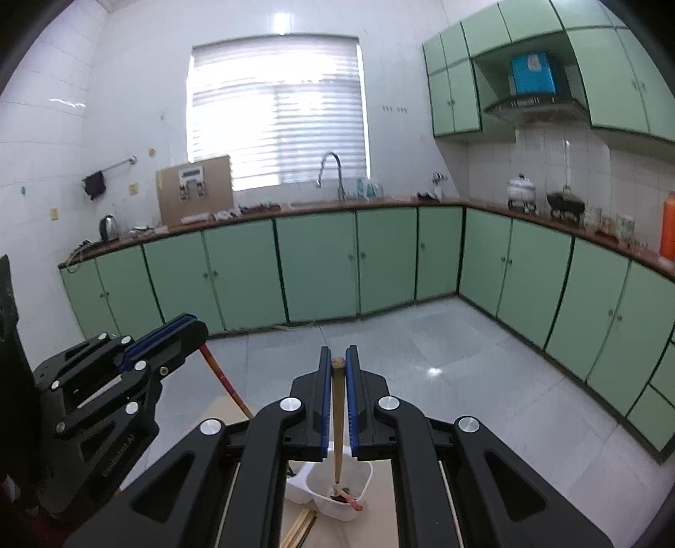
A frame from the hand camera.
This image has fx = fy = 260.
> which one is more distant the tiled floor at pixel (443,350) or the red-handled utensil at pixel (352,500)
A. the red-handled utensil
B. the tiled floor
B
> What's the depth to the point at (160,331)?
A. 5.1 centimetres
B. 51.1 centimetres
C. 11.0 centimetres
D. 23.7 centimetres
C
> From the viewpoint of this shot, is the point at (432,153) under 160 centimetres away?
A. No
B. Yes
A
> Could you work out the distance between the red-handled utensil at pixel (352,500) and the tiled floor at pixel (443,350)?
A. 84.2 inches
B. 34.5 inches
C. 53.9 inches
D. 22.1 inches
C
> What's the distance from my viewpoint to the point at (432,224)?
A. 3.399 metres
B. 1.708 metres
B
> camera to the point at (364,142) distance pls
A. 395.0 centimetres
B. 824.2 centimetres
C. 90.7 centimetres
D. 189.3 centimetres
D
